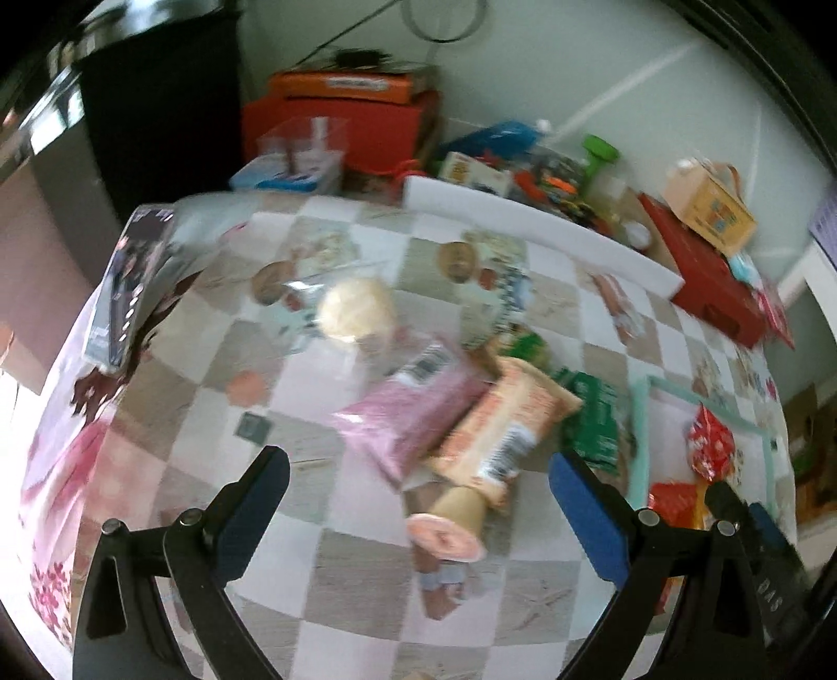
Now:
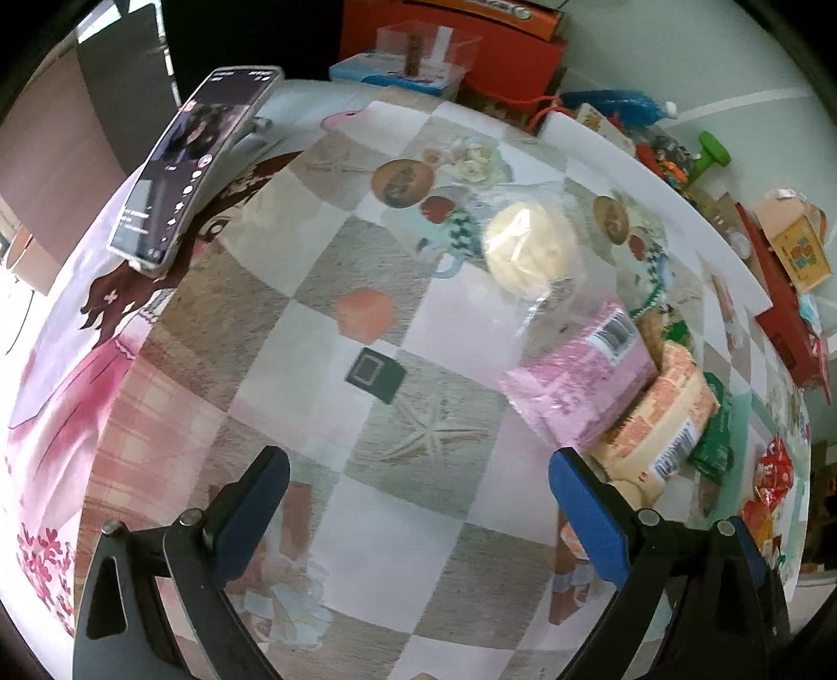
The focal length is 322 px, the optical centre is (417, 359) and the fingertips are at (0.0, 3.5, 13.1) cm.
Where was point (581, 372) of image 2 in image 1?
[385, 404]
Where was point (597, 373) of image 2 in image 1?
[400, 401]
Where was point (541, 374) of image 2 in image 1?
[356, 410]
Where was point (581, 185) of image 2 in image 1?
[427, 239]
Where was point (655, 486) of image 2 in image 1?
[494, 487]
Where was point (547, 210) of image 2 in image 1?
[352, 283]
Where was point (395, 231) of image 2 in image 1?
[265, 324]
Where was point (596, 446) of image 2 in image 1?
[424, 460]
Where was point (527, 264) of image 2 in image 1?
[341, 330]
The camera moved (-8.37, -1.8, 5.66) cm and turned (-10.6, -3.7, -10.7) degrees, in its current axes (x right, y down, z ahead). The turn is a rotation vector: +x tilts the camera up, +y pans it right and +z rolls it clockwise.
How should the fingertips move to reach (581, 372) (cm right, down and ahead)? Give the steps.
Match in image 1: (385, 404)
Lens distortion: too large to triangulate
Depth ≈ 13.4 cm
Right of the camera ≈ 7.5 cm
Down from the camera ≈ 0.6 cm
Offset = (right, down, depth) − fingertips = (7.5, 0.6, 13.4) − (0.0, 3.5, 13.1) = (7.5, -2.9, 0.3) cm
Would closing now pinch that exact spot? no
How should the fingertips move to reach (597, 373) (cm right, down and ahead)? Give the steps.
Match in image 1: (400, 401)
Lens distortion: too large to triangulate
Depth ≈ 13.5 cm
Right of the camera ≈ 8.5 cm
Down from the camera ≈ 0.6 cm
Offset = (right, down, depth) − fingertips = (8.5, 0.6, 13.5) − (0.0, 3.5, 13.1) = (8.5, -2.9, 0.4) cm
Would closing now pinch that exact spot? no
